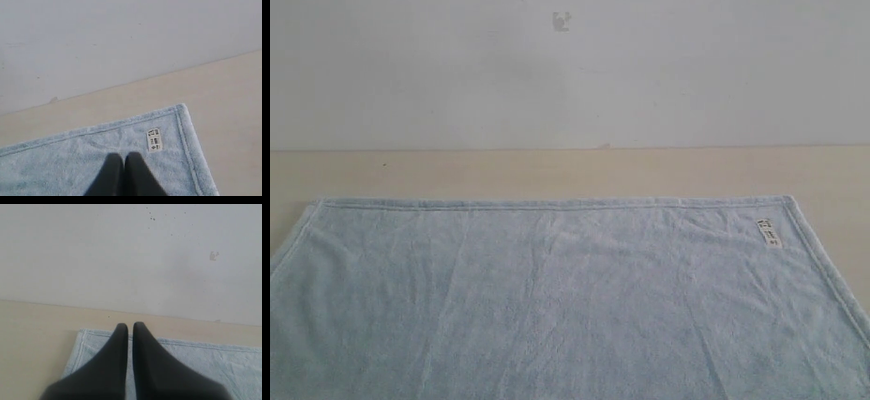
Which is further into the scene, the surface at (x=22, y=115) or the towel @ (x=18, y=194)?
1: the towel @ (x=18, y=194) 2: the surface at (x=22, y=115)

2: the surface at (x=22, y=115)

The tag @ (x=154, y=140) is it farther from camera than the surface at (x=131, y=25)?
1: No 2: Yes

1: No

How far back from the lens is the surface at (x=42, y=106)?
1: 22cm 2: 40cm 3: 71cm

3: 71cm

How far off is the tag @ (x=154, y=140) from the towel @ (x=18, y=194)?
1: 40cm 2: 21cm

2: 21cm

